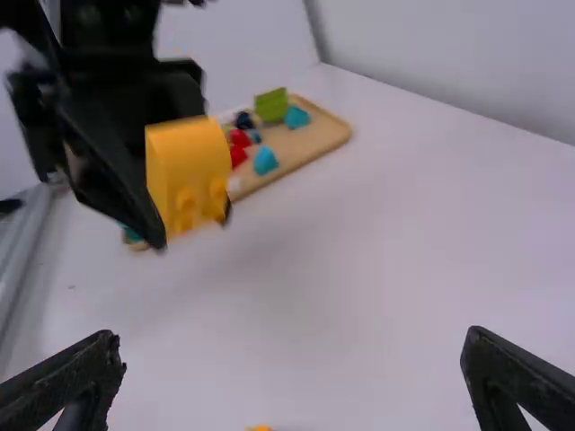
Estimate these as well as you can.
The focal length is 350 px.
Prompt: right shift needed to reach the yellow block?
1. Yes
2. No
Response: 2. No

Prompt: Based on the hand-eye camera, up or down to aim at the yellow block?
1. up
2. down
Response: 1. up

